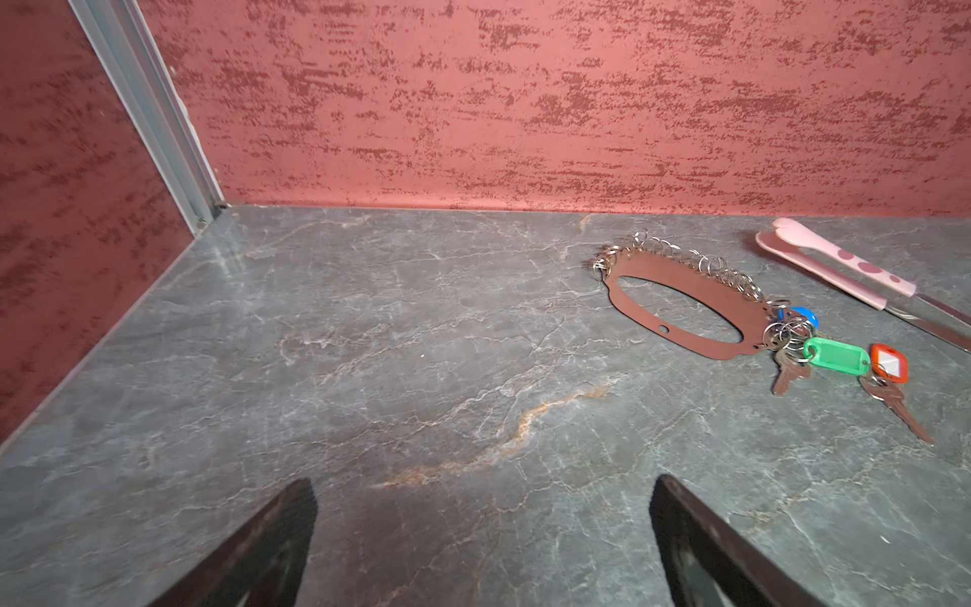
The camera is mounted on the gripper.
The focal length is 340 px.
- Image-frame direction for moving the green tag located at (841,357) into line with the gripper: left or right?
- left
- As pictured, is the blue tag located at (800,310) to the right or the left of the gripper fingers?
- right
